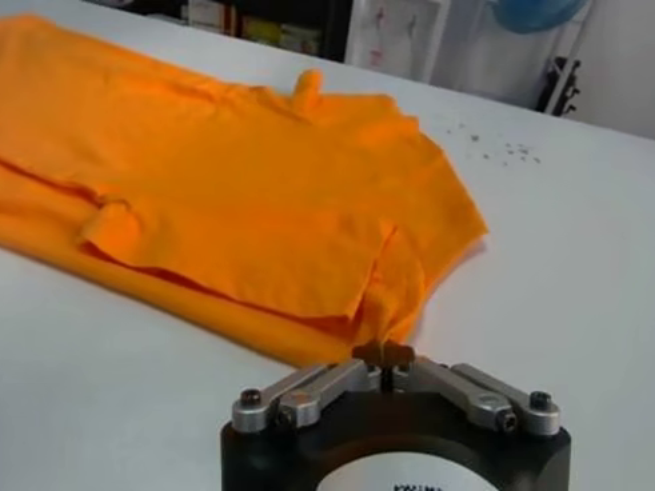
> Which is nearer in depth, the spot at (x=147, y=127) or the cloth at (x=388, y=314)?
the cloth at (x=388, y=314)
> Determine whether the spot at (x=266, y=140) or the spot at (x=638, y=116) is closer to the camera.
the spot at (x=266, y=140)
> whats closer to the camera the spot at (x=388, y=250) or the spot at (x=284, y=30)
the spot at (x=388, y=250)
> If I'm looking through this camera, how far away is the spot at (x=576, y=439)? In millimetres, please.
about 194 millimeters
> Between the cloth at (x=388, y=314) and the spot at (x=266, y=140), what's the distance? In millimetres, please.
about 189 millimeters
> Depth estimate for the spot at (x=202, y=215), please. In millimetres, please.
about 277 millimeters
